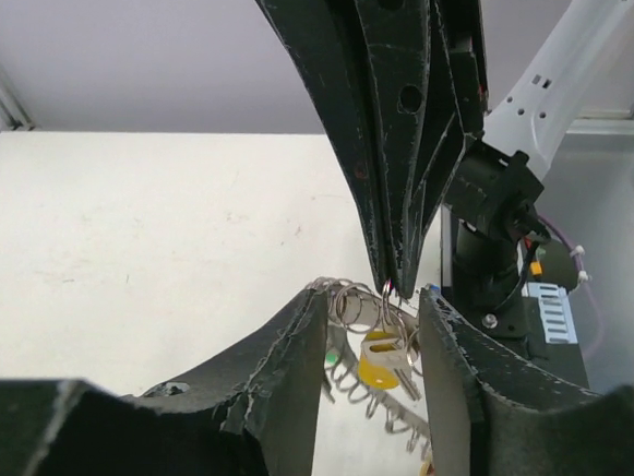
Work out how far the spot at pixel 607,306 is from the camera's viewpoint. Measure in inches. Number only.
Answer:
17.3
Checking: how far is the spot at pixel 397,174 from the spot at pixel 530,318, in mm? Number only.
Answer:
333
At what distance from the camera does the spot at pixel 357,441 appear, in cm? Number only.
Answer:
38.8
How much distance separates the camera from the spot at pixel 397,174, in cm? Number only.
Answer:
17.1
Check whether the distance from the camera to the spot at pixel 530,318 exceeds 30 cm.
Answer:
yep
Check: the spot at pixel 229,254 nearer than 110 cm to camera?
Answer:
yep
